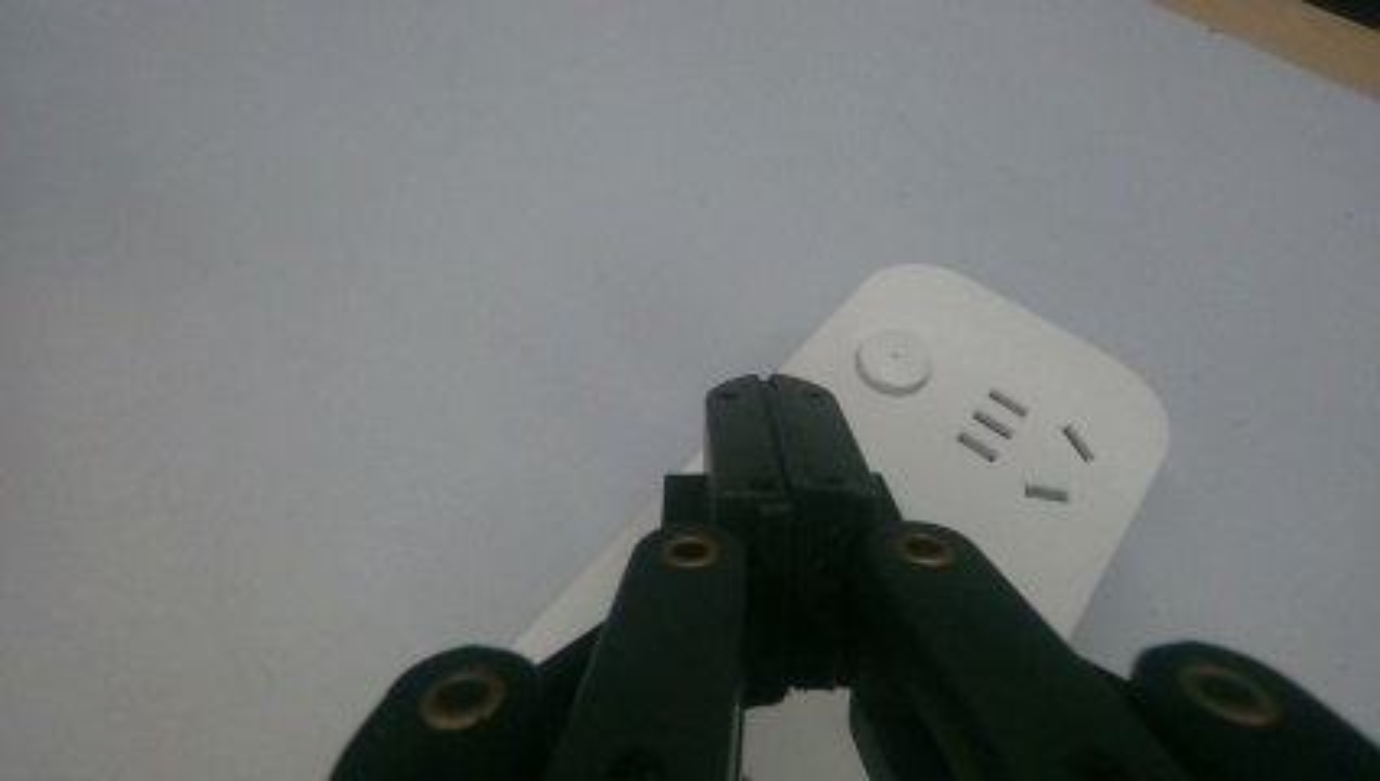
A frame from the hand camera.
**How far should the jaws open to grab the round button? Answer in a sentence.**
I'd say 1.4cm.

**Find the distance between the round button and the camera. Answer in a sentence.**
That's 13.6cm.

